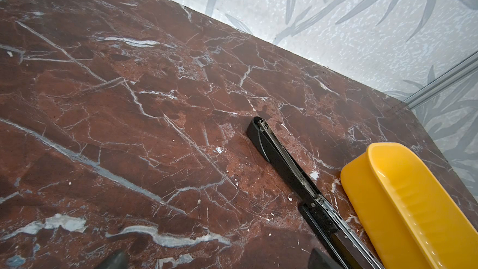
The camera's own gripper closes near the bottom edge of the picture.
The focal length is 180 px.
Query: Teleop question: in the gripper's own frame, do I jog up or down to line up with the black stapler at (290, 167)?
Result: down
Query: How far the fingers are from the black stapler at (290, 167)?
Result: 203 mm
